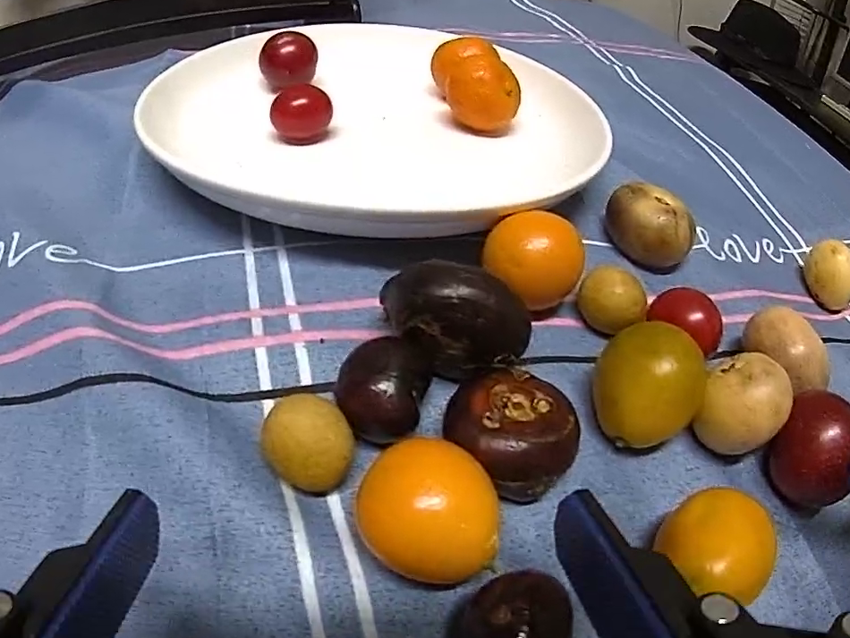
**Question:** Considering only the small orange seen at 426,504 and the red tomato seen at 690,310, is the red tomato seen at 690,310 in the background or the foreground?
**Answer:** The background.

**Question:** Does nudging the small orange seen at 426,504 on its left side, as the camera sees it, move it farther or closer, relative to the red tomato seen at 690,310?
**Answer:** Closer.

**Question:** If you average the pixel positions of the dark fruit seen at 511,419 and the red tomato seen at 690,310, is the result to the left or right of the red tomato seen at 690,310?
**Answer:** Left.

